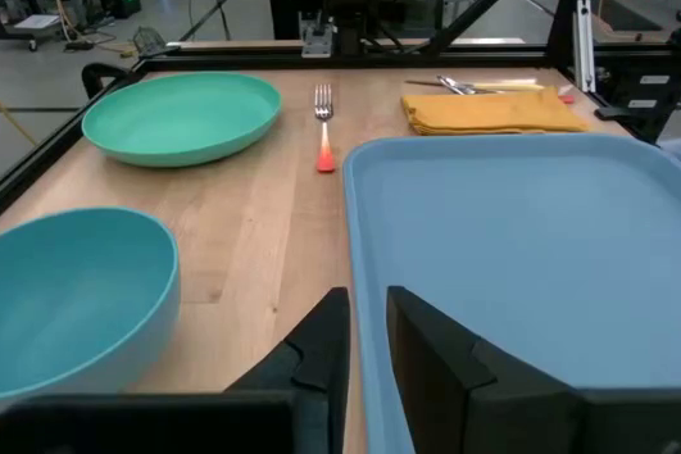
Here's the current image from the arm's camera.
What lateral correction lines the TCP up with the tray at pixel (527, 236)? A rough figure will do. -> right 179 mm
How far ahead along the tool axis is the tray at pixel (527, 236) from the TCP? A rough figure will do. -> 267 mm
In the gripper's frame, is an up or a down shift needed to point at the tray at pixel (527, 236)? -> down
